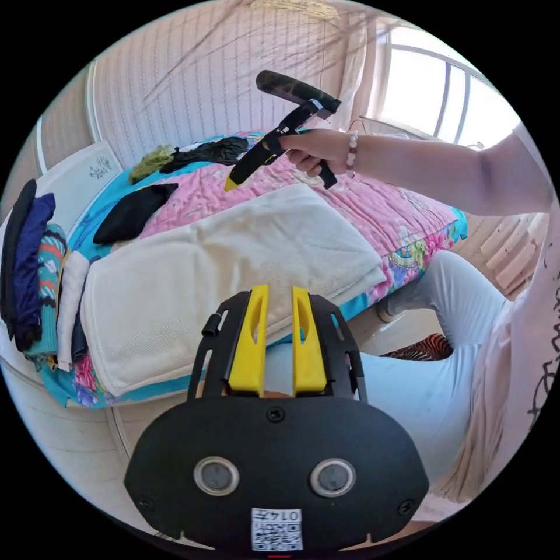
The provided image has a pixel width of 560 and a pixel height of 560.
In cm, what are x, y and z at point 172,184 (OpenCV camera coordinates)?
(-49.4, -45.6, 55.2)

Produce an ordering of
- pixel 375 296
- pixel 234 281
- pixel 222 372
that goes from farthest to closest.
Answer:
pixel 375 296 > pixel 234 281 > pixel 222 372

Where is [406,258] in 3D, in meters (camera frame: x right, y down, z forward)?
(0.429, -0.096, 0.467)

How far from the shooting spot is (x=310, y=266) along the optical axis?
0.946 feet

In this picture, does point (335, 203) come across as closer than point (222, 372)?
No

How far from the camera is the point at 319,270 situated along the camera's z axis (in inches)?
11.25

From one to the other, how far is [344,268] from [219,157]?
108.0cm

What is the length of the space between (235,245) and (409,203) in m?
0.844

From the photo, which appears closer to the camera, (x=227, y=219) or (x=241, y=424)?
(x=241, y=424)

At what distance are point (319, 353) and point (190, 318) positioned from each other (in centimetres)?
23.3

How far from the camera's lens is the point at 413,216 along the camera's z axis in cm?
53.4

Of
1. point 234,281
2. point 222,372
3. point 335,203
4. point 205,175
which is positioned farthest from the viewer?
point 205,175

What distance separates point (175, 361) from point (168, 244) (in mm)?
233

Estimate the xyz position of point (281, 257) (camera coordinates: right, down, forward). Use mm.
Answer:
(-2, -53, 295)

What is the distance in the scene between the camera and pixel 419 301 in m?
0.641

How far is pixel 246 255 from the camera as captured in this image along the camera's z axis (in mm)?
296

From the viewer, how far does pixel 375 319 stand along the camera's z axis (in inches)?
39.38

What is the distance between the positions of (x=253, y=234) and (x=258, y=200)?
107 mm

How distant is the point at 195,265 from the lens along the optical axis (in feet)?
0.921

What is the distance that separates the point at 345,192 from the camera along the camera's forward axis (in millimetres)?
572

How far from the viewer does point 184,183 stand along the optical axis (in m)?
0.624

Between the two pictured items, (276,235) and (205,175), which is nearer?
(276,235)

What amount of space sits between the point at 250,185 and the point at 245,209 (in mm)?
344
